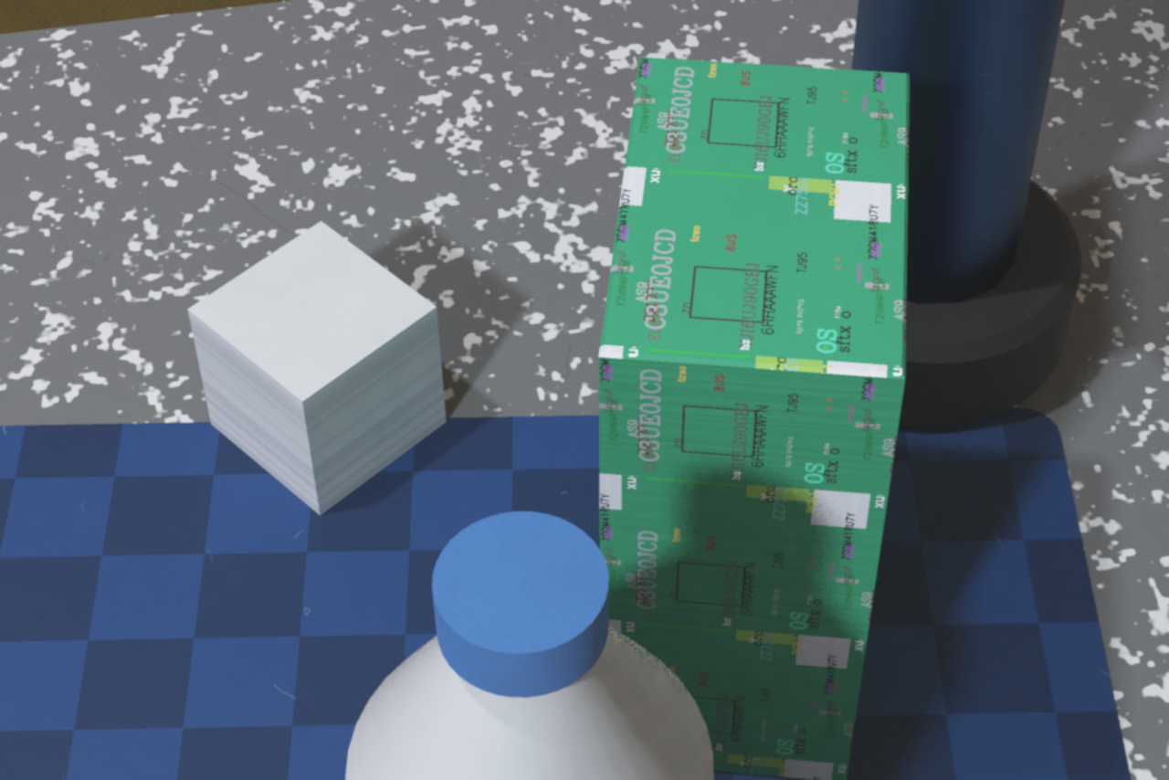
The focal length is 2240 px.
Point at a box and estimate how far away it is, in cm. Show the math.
Pixel: (755, 393)
Edge pixels: (599, 410), (897, 428)
Size in pixels = sqrt((897 - 599)^2 + (428 - 410)^2) = 299 px
Real size ≈ 6.3 cm
Depth = focal length * real size / size in pixels = 2240 * 6.3 / 299 = 47.2 cm
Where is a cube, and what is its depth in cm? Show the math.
Pixel: (320, 365)
Edge pixels: (251, 267), (394, 460)
Size in pixels = sqrt((394 - 251)^2 + (460 - 267)^2) = 240 px
Real size ≈ 6.8 cm
Depth = focal length * real size / size in pixels = 2240 * 6.8 / 240 = 63.5 cm
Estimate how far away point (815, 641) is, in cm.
53.0
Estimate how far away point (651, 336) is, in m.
0.466
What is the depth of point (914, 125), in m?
0.593
